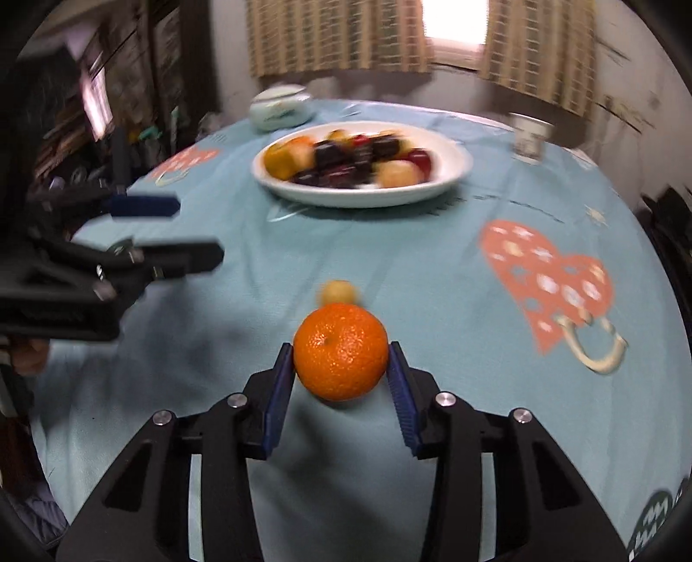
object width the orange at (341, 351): 41mm
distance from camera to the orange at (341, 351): 105mm
